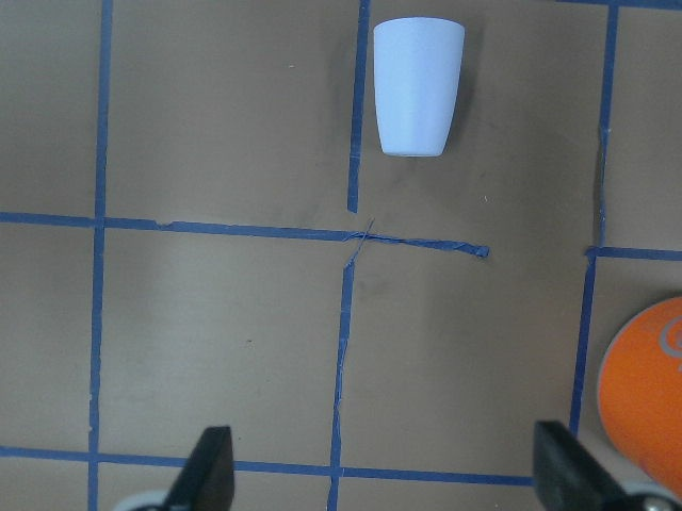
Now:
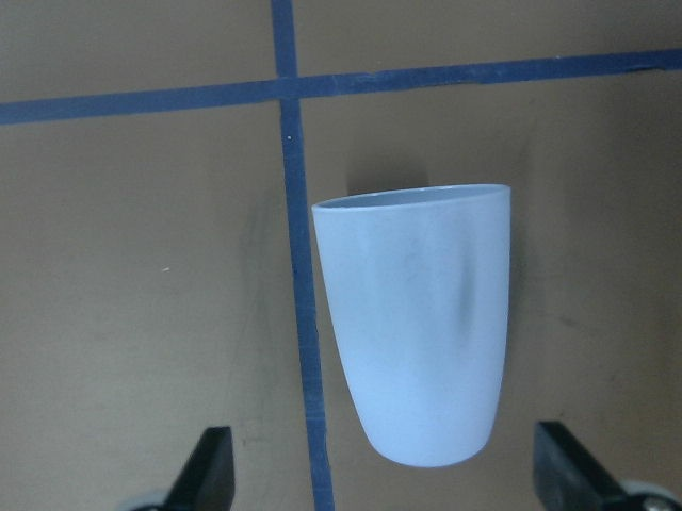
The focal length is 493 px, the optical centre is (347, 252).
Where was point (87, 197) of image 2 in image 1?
[258, 24]
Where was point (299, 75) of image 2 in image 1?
out of view
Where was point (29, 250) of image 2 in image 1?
[224, 46]
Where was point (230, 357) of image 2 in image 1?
[316, 117]
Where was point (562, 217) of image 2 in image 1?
[495, 69]
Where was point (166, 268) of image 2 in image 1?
[291, 66]
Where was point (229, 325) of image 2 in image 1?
[318, 100]
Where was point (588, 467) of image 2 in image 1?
on the gripper
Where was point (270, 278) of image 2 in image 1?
[342, 79]
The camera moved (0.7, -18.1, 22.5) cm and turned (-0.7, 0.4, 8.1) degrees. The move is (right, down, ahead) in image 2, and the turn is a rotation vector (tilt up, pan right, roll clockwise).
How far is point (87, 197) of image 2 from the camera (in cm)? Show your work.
Match in image 1: (258, 24)
Lens distortion: small
Corrected for the turn = (258, 24) rotated by (0.7, -0.4, -8.1) degrees = (222, 32)
Disparity in y = 32 - 197 = -165 px
Pixels from centre = 32 - 252 = -220 px
Depth = (focal length * move down - pixels from centre * move ahead) / disparity = (493 * (-18.1) - (-220) * 22.5) / (-165) = (-8923.3 - (-4950)) / (-165) = -3973.3 / (-165) = 24.1 cm
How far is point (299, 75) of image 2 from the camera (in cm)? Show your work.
Match in image 1: out of view, so can't triangulate
Depth by eye: about 23.2 cm
